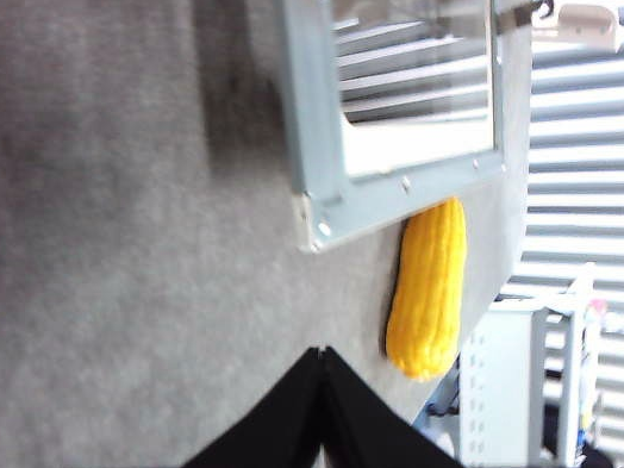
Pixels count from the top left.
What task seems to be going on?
Possibly reaching for an object on the table, though it's unclear.
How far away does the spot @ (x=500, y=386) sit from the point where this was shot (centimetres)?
162.5cm, roughly.
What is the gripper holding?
The gripper doesn't appear to be holding anything.
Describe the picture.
A tilted, blurry view shows a dark grey surface with a pale metal-framed object, a yellow elongated object beside it, white slatted panels to the right and a black gripper tip at the bottom.
